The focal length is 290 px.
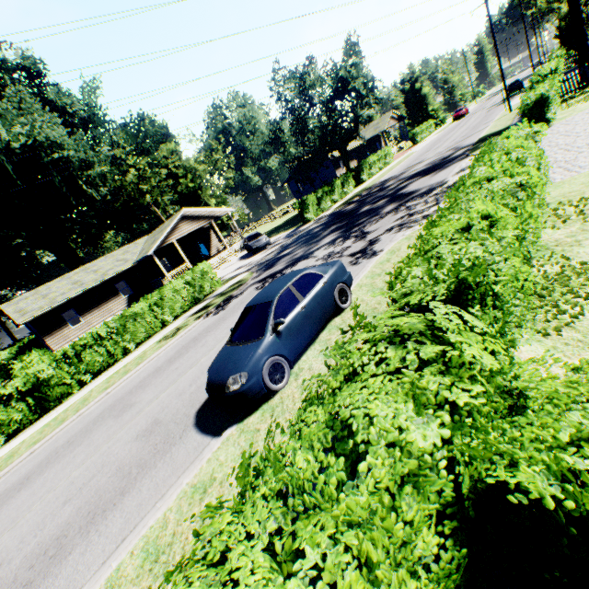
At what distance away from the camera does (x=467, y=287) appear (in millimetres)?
3523

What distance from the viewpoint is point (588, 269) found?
5109mm

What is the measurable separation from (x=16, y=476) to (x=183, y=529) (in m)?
8.91

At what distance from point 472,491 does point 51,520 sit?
8405mm

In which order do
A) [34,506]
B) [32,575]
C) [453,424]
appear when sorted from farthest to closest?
[34,506]
[32,575]
[453,424]

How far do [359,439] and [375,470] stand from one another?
0.62 ft

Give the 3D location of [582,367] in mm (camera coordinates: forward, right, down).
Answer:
(2365, 2310, 588)

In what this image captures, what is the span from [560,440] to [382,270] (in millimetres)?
7572

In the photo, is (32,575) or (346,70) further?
(346,70)

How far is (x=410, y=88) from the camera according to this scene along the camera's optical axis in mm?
52781

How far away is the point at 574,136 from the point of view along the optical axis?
38.0 feet

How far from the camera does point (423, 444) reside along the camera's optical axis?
5.53 ft

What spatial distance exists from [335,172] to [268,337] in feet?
153

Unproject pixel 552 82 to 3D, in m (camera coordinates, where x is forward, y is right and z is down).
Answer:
(15.80, 13.85, -11.38)

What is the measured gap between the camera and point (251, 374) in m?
5.90

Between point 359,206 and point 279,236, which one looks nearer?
point 359,206

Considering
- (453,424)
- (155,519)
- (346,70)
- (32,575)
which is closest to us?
(453,424)

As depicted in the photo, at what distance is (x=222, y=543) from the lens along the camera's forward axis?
1.88 m

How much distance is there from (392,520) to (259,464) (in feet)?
3.83

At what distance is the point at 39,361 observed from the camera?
15.2 m

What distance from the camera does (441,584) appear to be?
73.0 inches

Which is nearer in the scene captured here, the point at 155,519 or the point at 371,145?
the point at 155,519

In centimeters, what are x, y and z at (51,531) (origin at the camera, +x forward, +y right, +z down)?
(600, -496, 482)
